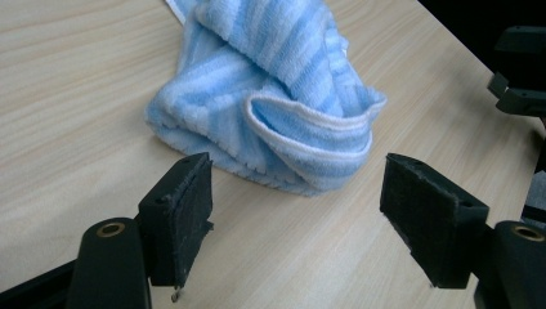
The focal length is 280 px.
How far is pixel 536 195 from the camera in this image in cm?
144.9

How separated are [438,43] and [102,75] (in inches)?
14.89

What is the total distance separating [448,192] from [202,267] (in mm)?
135

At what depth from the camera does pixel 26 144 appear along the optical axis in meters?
0.154

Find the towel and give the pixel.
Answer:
(277, 97)

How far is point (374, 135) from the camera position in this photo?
248 millimetres

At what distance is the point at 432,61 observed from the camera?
0.332 m

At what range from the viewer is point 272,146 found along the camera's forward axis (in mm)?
137

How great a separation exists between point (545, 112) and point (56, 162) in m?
0.364

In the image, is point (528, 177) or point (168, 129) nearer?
point (168, 129)

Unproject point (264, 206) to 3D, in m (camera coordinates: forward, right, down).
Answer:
(0.187, -0.006, 0.035)

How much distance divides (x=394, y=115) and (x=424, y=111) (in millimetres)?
44

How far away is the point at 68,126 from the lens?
0.165 metres

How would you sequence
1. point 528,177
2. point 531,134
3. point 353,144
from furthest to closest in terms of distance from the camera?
point 531,134 > point 528,177 > point 353,144

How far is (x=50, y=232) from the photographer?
14.2 centimetres

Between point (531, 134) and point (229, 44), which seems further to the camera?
point (531, 134)

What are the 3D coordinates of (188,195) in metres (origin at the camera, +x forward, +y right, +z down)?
(0.078, -0.024, 0.011)

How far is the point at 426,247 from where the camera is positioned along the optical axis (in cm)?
7.8
